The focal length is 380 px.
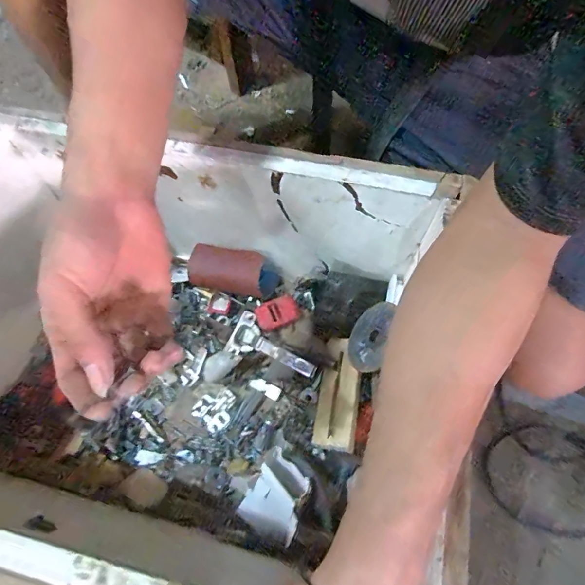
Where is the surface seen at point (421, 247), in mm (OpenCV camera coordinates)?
(138, -48, 411)

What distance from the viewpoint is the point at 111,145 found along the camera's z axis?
9.44 inches

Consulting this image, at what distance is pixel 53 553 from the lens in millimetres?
231

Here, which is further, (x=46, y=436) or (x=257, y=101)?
(x=257, y=101)

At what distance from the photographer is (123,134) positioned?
0.24 meters

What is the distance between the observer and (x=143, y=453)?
0.46m

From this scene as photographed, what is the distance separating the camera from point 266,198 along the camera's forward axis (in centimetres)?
40.1

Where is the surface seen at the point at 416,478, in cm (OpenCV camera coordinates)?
(6.3, 9.5, 19.6)

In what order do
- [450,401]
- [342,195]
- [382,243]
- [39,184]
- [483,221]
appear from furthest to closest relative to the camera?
[39,184] → [382,243] → [342,195] → [483,221] → [450,401]

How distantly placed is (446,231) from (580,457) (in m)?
0.38

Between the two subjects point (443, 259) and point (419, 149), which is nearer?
point (443, 259)

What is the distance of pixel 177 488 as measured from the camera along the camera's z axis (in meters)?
0.44

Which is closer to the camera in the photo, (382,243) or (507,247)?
(507,247)

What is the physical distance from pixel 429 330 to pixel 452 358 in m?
0.03

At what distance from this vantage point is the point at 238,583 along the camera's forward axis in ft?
1.19

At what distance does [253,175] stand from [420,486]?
0.30 meters

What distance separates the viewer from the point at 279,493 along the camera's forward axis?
372mm

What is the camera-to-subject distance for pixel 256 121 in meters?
0.76

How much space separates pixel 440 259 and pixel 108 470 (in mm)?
423

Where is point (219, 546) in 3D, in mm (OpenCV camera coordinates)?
(-75, 261, 393)

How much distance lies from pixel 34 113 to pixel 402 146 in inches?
15.59

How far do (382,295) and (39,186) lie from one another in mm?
445

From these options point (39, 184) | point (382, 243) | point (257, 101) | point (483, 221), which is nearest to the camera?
point (483, 221)
